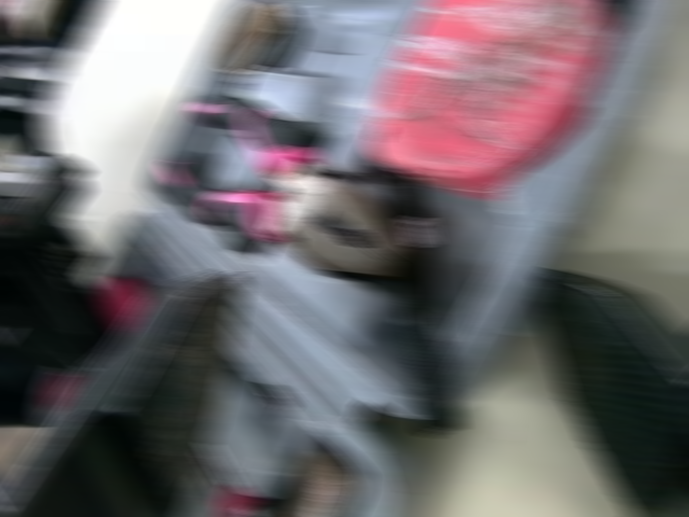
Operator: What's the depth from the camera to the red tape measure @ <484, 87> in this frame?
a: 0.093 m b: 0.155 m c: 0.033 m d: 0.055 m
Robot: a
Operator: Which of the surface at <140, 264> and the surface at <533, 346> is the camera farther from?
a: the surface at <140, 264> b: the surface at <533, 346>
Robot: a
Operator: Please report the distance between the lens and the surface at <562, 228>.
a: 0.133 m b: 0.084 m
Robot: b
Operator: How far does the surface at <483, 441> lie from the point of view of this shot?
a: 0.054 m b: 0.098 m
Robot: b
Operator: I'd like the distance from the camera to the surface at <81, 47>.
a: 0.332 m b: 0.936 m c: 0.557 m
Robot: c
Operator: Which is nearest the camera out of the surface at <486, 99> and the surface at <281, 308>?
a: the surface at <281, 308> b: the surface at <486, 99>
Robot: b
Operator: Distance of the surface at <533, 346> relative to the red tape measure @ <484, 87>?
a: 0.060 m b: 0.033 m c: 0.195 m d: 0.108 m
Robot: a
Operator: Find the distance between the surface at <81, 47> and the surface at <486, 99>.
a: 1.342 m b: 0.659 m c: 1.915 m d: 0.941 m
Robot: b
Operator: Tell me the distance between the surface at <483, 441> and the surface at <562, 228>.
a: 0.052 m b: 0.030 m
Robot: a
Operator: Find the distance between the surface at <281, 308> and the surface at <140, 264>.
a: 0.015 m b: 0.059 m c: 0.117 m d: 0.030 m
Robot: c
